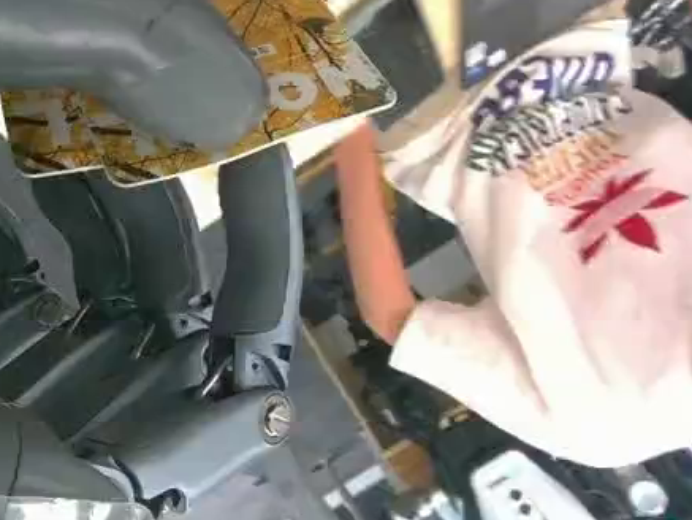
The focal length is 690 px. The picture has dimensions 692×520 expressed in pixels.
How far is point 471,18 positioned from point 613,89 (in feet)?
1.669

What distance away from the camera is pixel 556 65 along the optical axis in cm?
99.7

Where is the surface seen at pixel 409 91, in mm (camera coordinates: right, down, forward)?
(53, -149, 623)

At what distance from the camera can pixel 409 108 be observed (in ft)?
2.145

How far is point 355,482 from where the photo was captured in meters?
6.047

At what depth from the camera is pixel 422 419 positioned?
2.055 meters

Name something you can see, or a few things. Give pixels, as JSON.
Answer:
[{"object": "card", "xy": [266, 40]}]

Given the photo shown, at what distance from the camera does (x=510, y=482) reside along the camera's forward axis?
1.894 meters

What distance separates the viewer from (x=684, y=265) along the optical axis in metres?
0.867

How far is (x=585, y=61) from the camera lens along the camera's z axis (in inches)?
39.41

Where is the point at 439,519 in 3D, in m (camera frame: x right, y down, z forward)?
(0.261, 0.750, 2.020)

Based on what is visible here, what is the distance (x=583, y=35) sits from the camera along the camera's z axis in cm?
99.2
